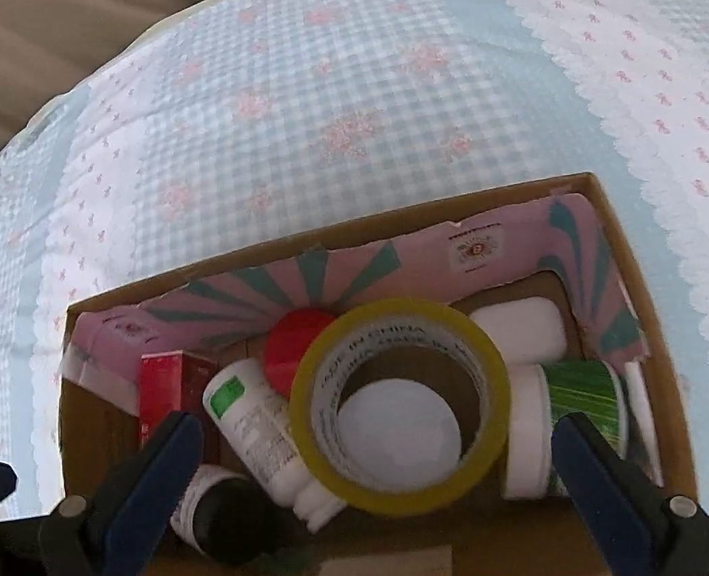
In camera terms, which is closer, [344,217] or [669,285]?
[669,285]

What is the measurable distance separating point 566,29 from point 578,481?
0.385 meters

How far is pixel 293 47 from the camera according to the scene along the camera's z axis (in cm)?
37.4

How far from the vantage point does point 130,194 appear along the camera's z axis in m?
0.377

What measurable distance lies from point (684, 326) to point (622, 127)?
0.518 ft

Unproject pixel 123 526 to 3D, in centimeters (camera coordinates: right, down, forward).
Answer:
(-4.8, 4.8, 6.4)

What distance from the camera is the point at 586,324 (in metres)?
0.201

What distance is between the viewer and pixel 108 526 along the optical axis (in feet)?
0.197

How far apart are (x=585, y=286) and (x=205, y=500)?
0.231 meters

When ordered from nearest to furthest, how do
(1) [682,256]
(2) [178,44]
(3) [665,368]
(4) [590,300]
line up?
(3) [665,368]
(4) [590,300]
(1) [682,256]
(2) [178,44]

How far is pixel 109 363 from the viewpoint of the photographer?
240 mm

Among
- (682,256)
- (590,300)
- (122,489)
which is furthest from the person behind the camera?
(682,256)

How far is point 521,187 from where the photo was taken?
16.2 cm

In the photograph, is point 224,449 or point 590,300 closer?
point 590,300

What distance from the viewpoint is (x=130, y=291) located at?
8.55 inches

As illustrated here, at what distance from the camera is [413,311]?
18.3 cm

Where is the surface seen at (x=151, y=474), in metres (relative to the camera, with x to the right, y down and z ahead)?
(-0.047, 0.042, 0.079)

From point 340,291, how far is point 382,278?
0.026 meters

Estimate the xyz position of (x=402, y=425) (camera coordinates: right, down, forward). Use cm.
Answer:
(2.4, 6.8, 19.7)

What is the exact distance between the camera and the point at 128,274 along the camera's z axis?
0.340m

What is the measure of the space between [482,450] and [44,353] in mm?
427

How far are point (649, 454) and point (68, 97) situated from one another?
0.845m
